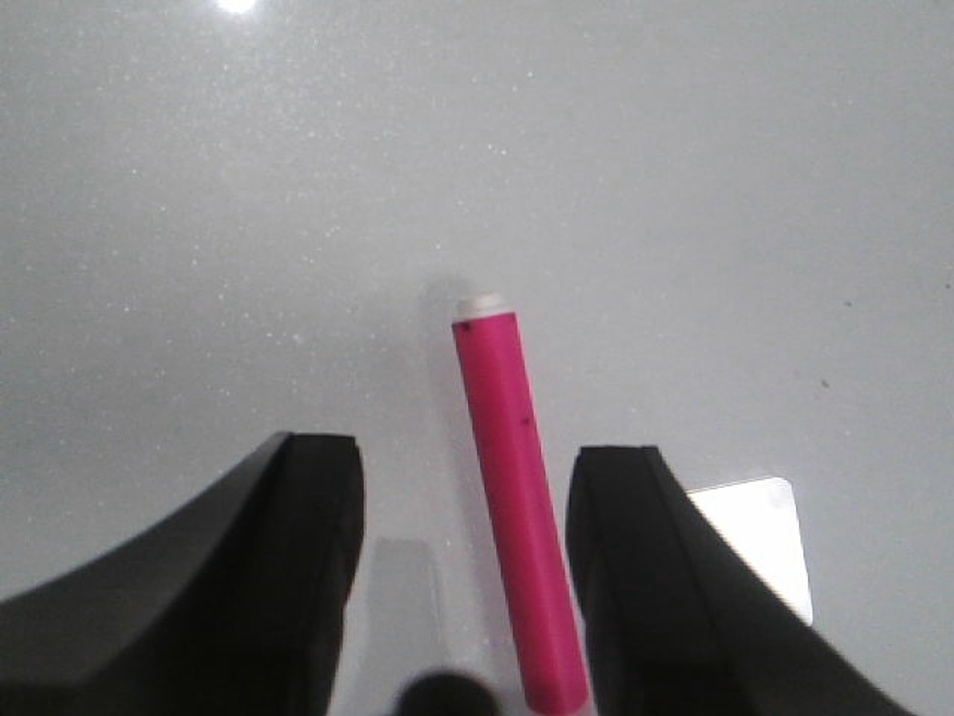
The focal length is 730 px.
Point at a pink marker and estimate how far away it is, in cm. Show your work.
Location: (485, 327)
Edges: (489, 511), (549, 500)
Span in the image = √((549 − 489)² + (511 − 500)²) = 61 px
Actual span ≈ 1.4 cm
Distance = focal length × actual span ÷ span in the image = 730 × 1.4 ÷ 61 = 16.8 cm
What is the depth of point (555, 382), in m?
0.185
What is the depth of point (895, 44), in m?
0.199
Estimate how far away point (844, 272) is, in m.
0.195
